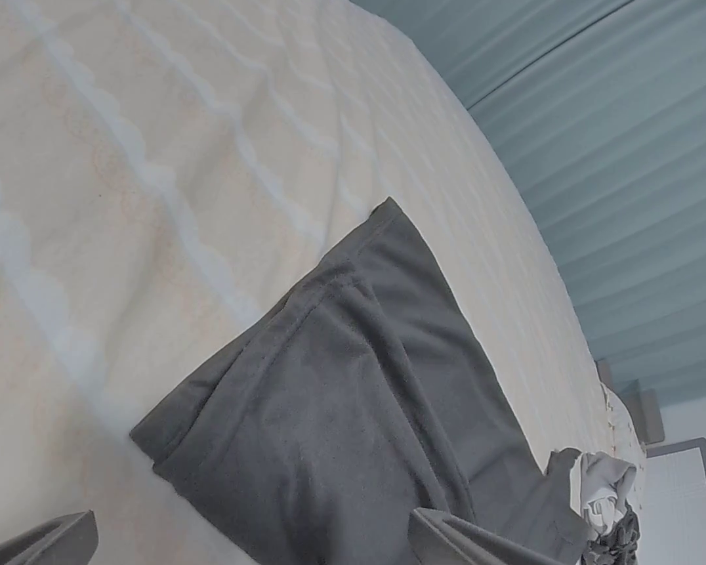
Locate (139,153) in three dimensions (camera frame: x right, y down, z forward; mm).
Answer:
(-101, -70, 147)

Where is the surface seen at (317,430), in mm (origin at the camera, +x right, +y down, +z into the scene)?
(-14, 69, 150)

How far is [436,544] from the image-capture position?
0.076 m

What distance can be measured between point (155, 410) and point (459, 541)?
10.7cm

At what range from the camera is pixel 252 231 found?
18.3 centimetres

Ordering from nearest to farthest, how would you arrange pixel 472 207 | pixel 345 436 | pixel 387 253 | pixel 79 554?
pixel 79 554 < pixel 345 436 < pixel 387 253 < pixel 472 207

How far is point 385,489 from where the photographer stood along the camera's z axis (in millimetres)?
167

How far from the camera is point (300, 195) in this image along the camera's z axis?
0.747 ft

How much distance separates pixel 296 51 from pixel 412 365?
346mm

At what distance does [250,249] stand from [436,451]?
17.4 cm

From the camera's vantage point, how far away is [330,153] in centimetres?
27.9

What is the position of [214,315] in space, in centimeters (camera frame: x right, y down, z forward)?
(-6.1, 1.4, 14.3)

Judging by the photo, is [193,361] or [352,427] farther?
[352,427]

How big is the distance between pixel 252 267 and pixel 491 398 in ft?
0.859

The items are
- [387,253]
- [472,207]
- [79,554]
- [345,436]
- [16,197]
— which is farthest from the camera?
[472,207]

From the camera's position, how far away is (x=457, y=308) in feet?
1.041

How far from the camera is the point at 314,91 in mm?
319

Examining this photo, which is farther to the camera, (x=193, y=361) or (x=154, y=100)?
(x=154, y=100)

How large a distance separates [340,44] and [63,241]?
0.540 metres

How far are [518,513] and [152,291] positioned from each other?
38.2 centimetres

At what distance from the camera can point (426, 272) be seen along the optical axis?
0.291 metres

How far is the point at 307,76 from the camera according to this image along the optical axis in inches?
12.97

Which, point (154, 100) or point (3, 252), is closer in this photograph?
point (3, 252)
